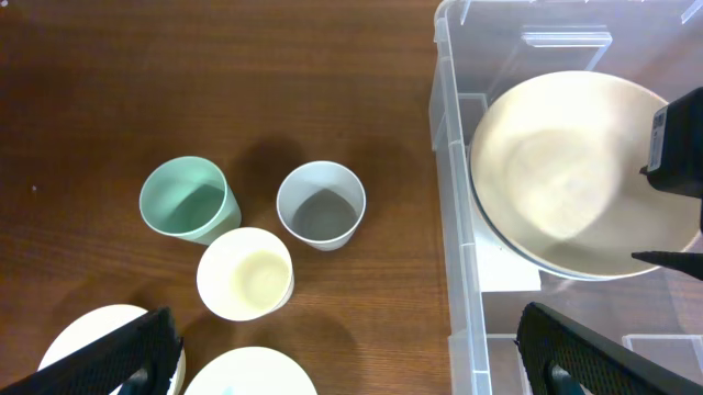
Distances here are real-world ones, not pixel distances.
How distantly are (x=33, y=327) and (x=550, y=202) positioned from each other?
547 millimetres

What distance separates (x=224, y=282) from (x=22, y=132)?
0.347m

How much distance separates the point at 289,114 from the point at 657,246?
0.403m

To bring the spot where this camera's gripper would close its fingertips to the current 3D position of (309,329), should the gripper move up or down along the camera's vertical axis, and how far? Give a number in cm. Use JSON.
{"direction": "down", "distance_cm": 9.7}

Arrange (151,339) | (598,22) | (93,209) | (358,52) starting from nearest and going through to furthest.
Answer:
(151,339)
(598,22)
(93,209)
(358,52)

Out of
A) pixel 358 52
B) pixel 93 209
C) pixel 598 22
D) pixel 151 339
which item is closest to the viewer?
pixel 151 339

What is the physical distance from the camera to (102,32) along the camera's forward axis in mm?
492

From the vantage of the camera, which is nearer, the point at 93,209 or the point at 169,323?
the point at 169,323

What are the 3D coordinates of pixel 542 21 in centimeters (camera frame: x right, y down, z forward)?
(18.6, -17.5, 34.8)

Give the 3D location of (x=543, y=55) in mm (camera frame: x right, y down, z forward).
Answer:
(205, -155, 382)

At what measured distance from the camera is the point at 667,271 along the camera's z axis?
37.1cm

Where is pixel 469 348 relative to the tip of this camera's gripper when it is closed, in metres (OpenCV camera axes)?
(0.077, 0.063, 0.135)

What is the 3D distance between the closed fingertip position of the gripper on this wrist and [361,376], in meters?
0.281

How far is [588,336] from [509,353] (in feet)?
1.043

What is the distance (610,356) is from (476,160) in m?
0.296

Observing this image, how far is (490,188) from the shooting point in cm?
36.3

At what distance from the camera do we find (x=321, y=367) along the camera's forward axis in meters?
0.344

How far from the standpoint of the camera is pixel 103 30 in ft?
1.618

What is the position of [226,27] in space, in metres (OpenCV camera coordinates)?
(-0.176, -0.238, 0.493)

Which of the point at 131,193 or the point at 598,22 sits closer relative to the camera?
the point at 598,22

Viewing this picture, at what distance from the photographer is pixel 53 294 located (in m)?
0.368

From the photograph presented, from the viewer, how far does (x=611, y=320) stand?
0.355 m

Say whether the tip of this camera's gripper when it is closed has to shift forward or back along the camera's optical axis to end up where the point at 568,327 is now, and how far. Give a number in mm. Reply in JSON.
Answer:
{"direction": "back", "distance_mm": 19}

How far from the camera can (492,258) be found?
14.71 inches

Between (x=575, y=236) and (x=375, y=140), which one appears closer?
(x=575, y=236)

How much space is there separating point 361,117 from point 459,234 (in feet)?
0.761

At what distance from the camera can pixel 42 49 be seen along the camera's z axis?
48.1 cm
